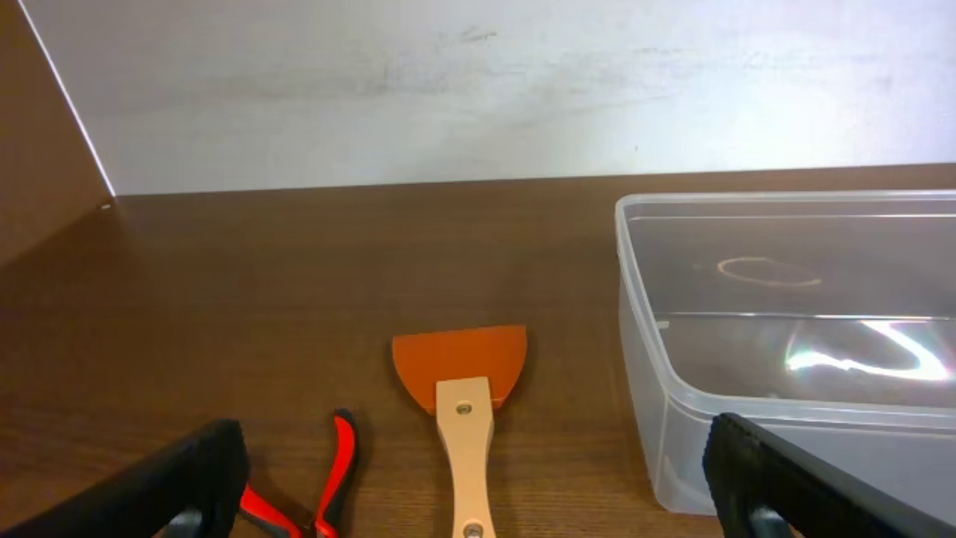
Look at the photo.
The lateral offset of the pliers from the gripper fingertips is 12 centimeters left.
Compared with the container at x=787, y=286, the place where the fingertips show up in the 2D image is lower.
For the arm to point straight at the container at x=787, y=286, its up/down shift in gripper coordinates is 9 centimeters down.
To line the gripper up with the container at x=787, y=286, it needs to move 22 centimeters right.
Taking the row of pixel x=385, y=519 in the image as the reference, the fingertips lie above it.
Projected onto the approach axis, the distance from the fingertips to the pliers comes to 10 centimeters.
